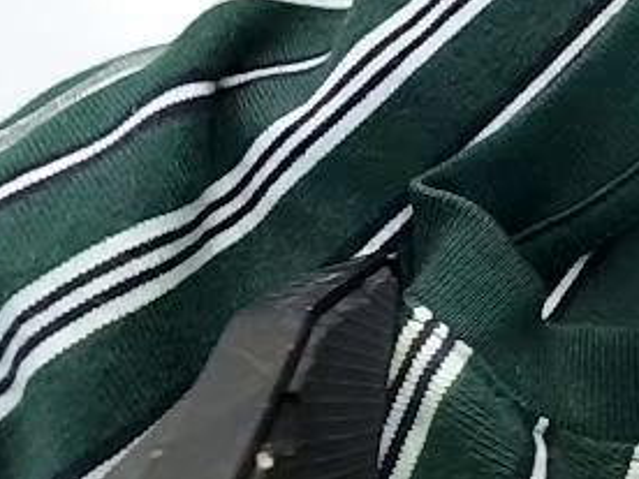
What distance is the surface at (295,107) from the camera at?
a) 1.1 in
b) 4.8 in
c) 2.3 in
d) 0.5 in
b)

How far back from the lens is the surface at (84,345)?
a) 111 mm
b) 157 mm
a)

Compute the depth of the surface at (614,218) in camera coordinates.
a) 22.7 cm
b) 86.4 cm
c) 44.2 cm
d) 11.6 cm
d)

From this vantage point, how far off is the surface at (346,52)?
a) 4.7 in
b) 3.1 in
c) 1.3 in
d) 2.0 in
a)

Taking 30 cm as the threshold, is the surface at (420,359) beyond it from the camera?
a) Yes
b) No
b)

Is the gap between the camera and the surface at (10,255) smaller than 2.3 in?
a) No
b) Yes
a)

